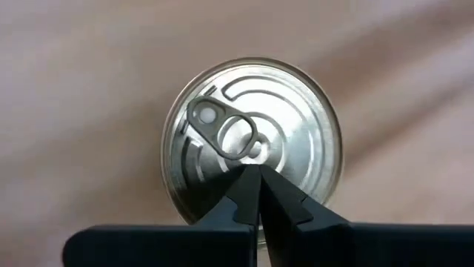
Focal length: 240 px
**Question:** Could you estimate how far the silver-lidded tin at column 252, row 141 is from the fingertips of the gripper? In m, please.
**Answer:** 0.028

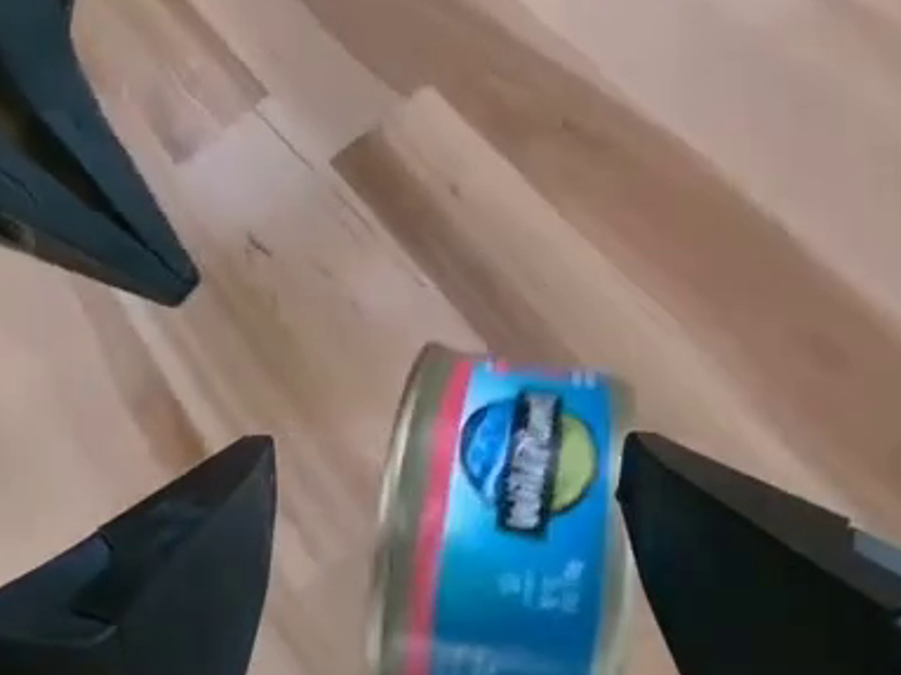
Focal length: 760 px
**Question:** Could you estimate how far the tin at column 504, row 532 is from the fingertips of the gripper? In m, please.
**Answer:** 0.028

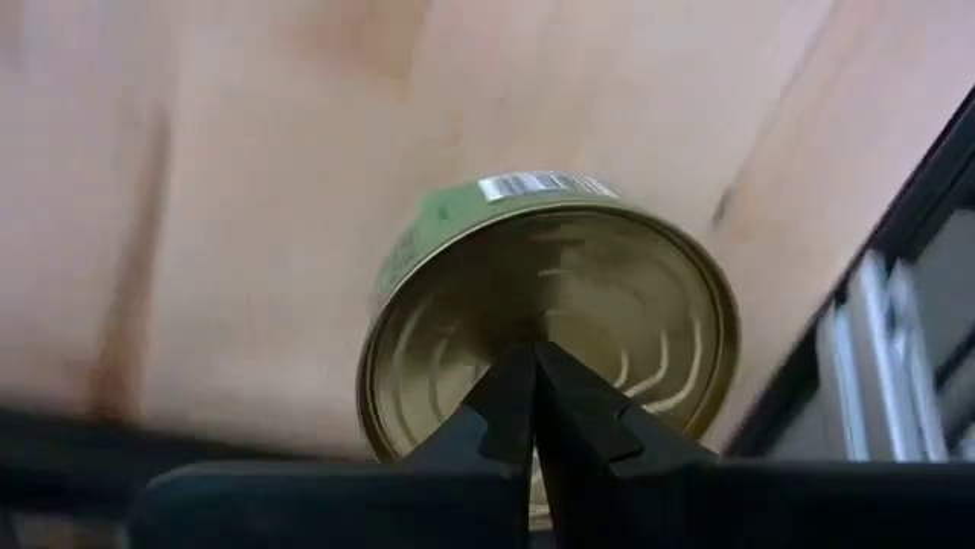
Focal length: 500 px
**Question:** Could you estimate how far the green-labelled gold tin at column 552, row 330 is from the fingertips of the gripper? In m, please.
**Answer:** 0.009

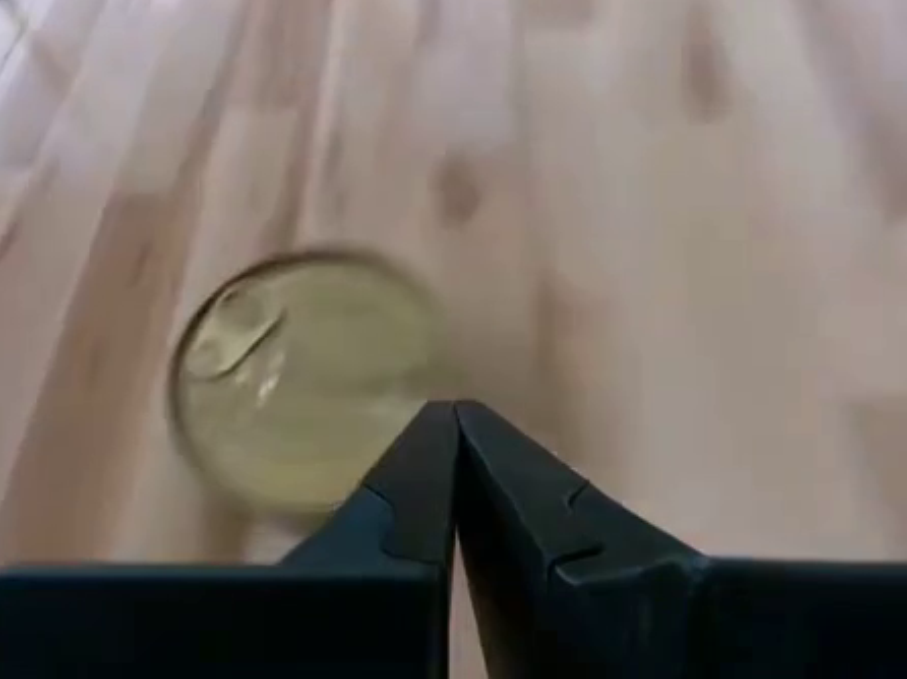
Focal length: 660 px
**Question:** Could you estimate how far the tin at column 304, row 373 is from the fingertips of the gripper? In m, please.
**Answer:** 0.130

